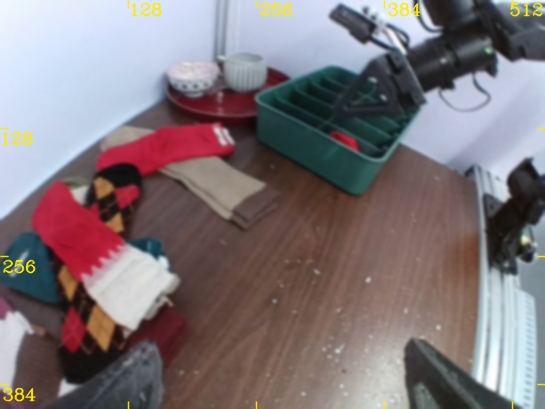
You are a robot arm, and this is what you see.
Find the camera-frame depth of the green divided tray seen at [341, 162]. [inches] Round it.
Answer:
16
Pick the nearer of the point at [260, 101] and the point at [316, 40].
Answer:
point at [260, 101]
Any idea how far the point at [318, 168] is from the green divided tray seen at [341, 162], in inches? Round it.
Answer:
2
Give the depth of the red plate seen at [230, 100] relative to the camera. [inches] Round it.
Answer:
23
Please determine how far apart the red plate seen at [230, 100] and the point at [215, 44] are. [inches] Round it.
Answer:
9
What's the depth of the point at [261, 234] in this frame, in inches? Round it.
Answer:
15
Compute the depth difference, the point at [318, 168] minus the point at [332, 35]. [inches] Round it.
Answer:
-5
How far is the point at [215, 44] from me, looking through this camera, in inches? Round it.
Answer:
27
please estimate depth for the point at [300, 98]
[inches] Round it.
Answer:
20
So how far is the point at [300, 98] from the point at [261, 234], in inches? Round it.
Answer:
12
